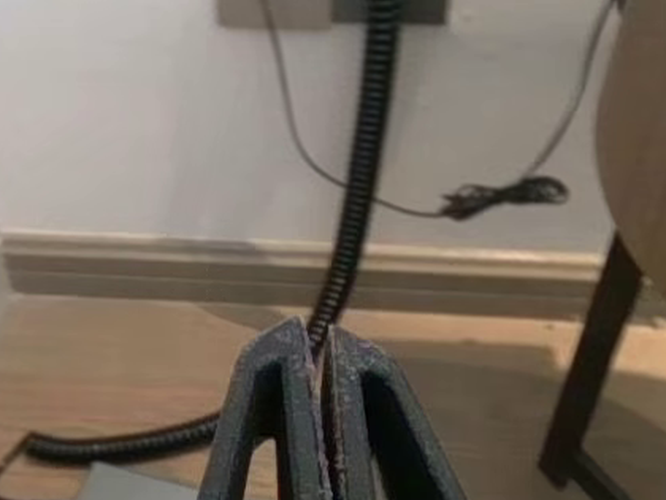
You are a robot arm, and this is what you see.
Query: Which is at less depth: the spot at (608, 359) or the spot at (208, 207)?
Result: the spot at (608, 359)
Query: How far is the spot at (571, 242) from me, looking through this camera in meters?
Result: approximately 0.983 meters
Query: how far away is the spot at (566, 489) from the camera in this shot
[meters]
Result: approximately 0.891 meters
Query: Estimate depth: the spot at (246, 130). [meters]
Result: approximately 0.897 meters
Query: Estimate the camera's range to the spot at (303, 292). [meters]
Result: approximately 1.014 meters
